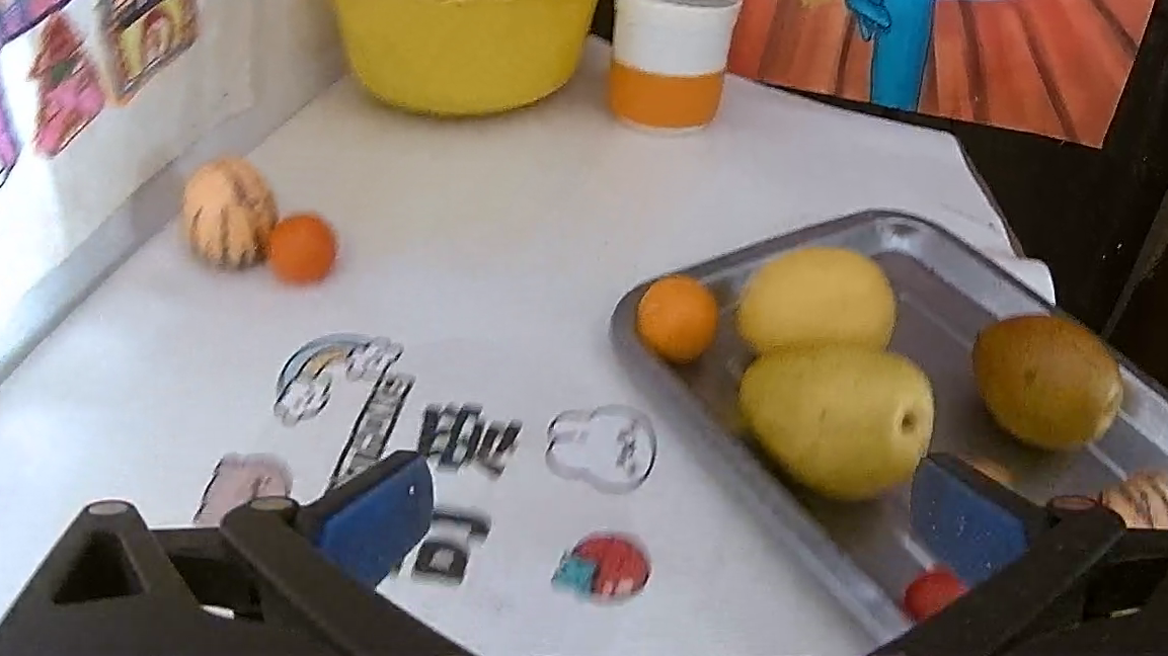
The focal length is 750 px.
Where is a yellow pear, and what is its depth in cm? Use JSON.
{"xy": [843, 413], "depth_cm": 23.4}
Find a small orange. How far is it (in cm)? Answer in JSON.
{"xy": [679, 308], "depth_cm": 30.2}
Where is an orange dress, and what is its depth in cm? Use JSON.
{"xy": [1039, 61], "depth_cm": 82.8}
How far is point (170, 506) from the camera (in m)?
0.208
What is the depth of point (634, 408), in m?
0.291
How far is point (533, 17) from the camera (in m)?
0.418
